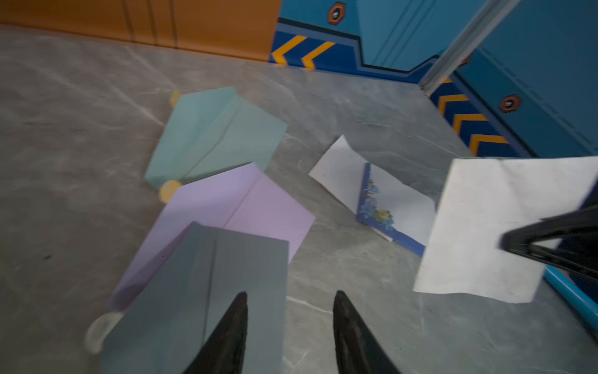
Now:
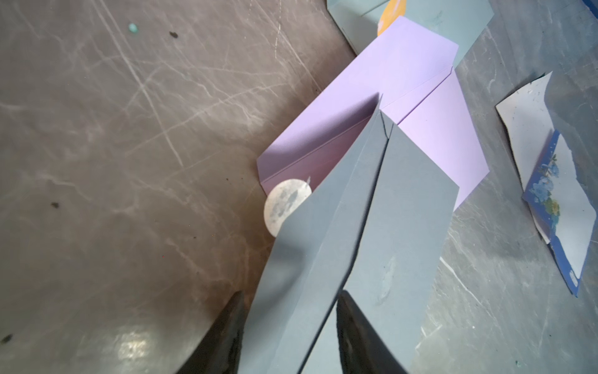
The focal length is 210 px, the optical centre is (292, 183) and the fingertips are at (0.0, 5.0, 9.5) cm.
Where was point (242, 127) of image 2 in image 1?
[100, 287]
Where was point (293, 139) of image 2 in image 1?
[140, 273]
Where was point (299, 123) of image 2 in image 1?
[137, 262]
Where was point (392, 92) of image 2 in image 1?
[209, 212]
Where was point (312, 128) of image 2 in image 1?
[153, 259]
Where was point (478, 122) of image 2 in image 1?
[296, 191]
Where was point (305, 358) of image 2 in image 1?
out of view
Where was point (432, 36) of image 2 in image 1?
[232, 171]
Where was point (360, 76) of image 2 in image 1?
[176, 216]
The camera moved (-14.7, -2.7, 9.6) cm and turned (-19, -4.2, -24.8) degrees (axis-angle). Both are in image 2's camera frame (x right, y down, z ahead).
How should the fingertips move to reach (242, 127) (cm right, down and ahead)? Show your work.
In image 1: (100, 287)
Lens distortion: small
With the camera's turn undone = (100, 287) rotated by (19, 4.2, 24.8) degrees = (124, 133)
Shift in x = 124 − 242 = -118 px
Pixels from centre = 124 − 292 = -168 px
Depth = (focal length × move right − pixels from centre × move ahead) ÷ shift = (210 × (-14.7) − (-168) × 9.6) ÷ (-118) = (-3087 − (-1612.8)) ÷ (-118) = -1474.2 ÷ (-118) = 12.5 cm
Right of the camera = (x − centre x) × depth ÷ focal length = (242 − 292) × 12.5 ÷ 210 = -3.0 cm
Down from the camera = (y − centre y) × depth ÷ focal length = (127 − 183) × 12.5 ÷ 210 = -3.3 cm
Offset = (right, down, depth) − fingertips = (-3.0, -3.3, 12.5) − (0.0, 5.0, 9.5) = (-3.0, -8.3, 3.0) cm
Between the fingers? no
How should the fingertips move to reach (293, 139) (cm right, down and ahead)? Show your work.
In image 1: (140, 273)
Lens distortion: small
With the camera's turn undone = (140, 273) rotated by (19, 4.2, 24.8) degrees = (159, 137)
Shift in x = 159 − 293 = -134 px
Pixels from centre = 159 − 292 = -133 px
Depth = (focal length × move right − pixels from centre × move ahead) ÷ shift = (210 × (-14.7) − (-133) × 9.6) ÷ (-134) = (-3087 − (-1276.8)) ÷ (-134) = -1810.2 ÷ (-134) = 13.5 cm
Right of the camera = (x − centre x) × depth ÷ focal length = (293 − 292) × 13.5 ÷ 210 = 0.1 cm
Down from the camera = (y − centre y) × depth ÷ focal length = (139 − 183) × 13.5 ÷ 210 = -2.8 cm
Offset = (right, down, depth) − fingertips = (0.1, -2.8, 13.5) − (0.0, 5.0, 9.5) = (0.1, -7.8, 4.0) cm
Between the fingers? no
